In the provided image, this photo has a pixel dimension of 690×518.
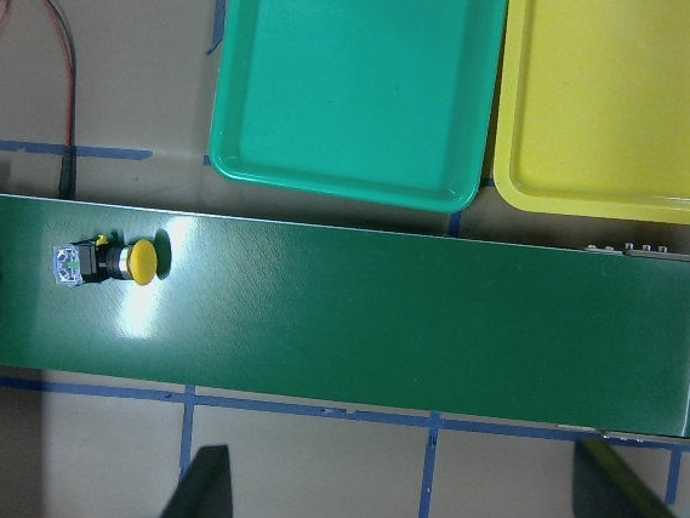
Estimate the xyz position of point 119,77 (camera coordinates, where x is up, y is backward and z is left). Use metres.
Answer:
(0.179, -0.555, 0.221)

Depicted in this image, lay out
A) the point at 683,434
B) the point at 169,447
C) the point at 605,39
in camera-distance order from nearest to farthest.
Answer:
the point at 683,434 → the point at 605,39 → the point at 169,447

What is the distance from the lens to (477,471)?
555 mm

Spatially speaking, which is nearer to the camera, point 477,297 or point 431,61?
point 477,297

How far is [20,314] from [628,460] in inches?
22.88

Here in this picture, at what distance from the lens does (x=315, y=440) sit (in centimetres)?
56.3

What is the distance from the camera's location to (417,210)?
0.543 meters

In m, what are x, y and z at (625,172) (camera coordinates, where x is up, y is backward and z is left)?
(0.082, -0.528, -0.266)

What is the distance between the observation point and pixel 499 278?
0.474 meters

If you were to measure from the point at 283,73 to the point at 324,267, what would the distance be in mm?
200

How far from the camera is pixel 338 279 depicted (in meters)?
0.482

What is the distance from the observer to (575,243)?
53.7cm

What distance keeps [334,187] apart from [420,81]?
5.16 inches

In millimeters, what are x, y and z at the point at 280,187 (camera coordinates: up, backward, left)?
(67, -530, 60)

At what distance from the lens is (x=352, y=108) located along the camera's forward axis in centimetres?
54.0

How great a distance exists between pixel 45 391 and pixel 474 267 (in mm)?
444

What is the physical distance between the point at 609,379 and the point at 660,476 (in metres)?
0.158

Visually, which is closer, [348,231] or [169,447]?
[348,231]

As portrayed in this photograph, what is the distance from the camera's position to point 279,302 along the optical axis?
48.6 centimetres

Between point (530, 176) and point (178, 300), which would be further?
point (530, 176)

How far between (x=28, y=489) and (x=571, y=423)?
0.538 meters

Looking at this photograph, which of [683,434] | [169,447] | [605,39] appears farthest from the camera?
[169,447]

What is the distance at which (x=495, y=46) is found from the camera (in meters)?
0.509
